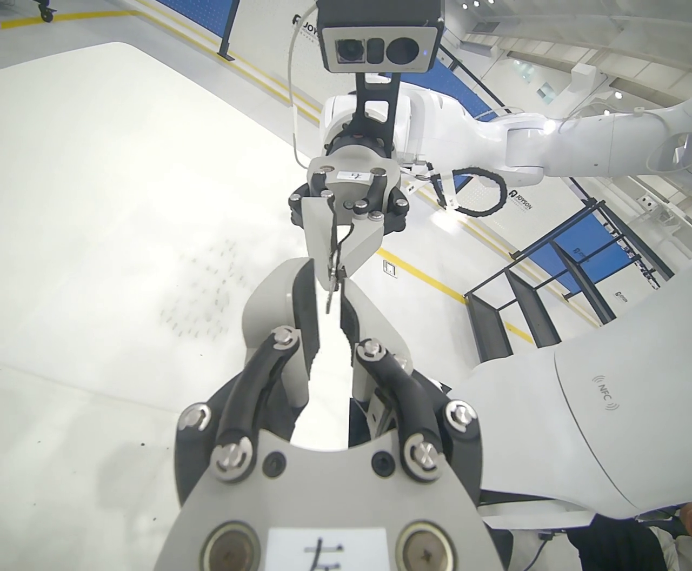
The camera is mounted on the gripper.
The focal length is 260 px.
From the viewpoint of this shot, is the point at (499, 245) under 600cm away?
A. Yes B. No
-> A
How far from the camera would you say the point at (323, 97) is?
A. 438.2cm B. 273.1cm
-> B
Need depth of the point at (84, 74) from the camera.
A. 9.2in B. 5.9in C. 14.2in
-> C
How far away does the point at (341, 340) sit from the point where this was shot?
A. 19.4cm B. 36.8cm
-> B
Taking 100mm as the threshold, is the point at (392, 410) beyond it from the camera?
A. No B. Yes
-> A
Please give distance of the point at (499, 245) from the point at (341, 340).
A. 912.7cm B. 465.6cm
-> B
